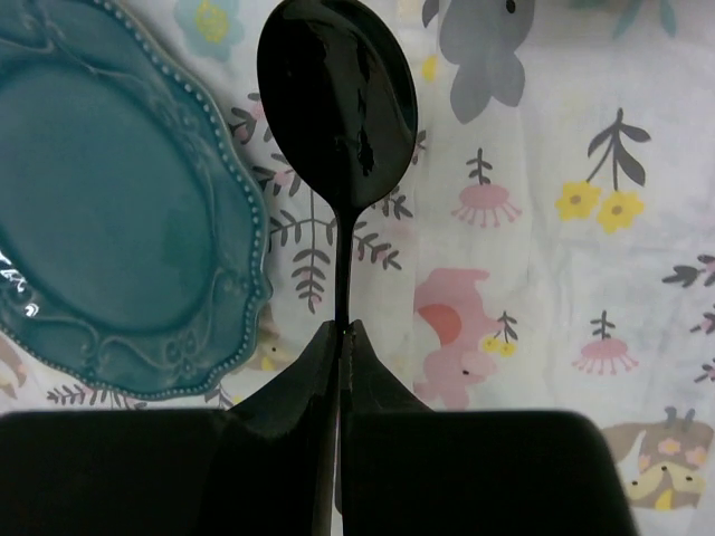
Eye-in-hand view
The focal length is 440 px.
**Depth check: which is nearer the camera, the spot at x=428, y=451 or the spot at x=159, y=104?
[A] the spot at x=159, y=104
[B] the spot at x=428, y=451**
[B]

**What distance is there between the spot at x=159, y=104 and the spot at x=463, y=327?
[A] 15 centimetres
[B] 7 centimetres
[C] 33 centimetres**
[A]

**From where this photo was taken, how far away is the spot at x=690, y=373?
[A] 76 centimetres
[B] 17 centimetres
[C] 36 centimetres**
[B]

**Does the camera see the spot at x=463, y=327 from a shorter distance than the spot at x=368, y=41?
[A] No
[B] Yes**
[A]

